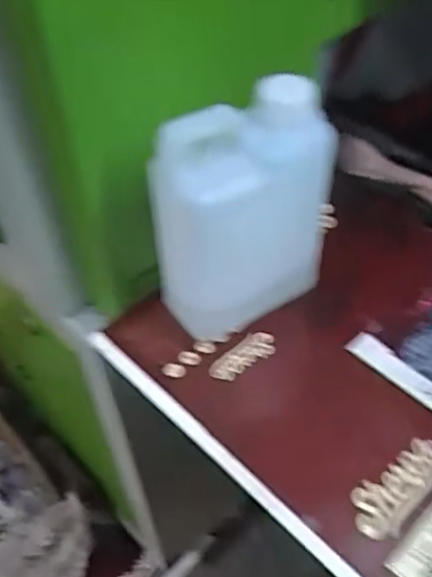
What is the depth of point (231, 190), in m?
0.426
